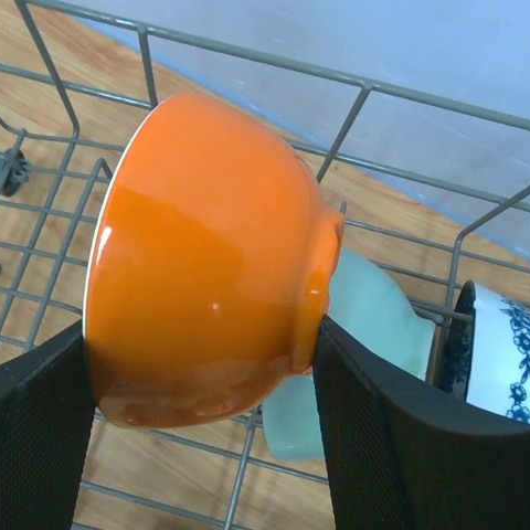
[INFO] the orange bowl at [216, 240] tip-to-tip length: 9.2cm.
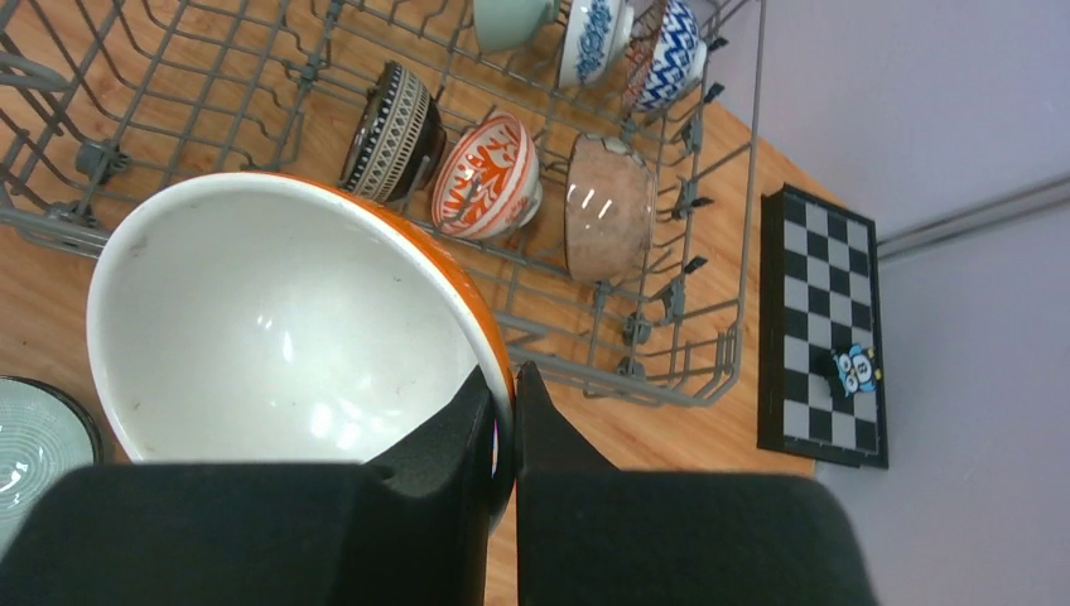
[INFO] the brown patched bowl at [611, 195] tip-to-tip length: 11.3cm.
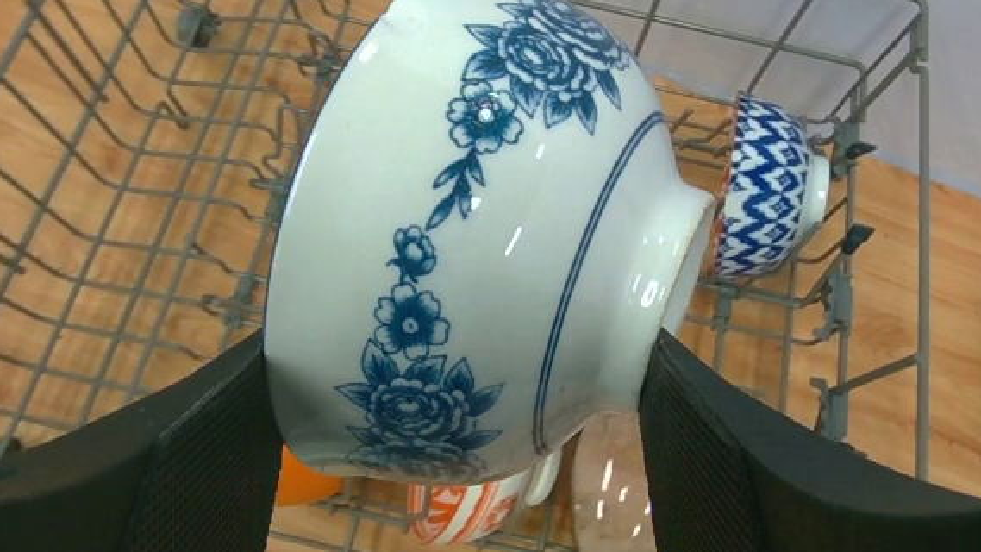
[INFO] the blue-white bowl at [774, 199] tip-to-tip length: 9.1cm.
